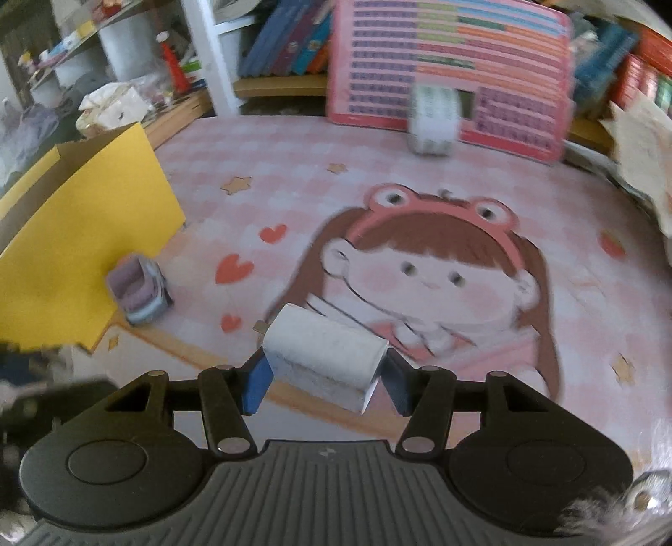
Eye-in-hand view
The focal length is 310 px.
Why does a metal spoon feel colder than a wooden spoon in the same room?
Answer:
Metal conducts heat away from the skin faster than wood does, so it feels colder even at the same temperature.
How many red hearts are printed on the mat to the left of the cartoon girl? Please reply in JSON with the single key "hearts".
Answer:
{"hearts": 3}
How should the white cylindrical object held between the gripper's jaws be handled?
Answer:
It should be held with light, even pressure on its opposite ends so that it is neither crushed nor dropped.
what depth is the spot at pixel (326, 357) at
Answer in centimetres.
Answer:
11.5
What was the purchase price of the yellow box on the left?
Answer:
The photo cannot show that.
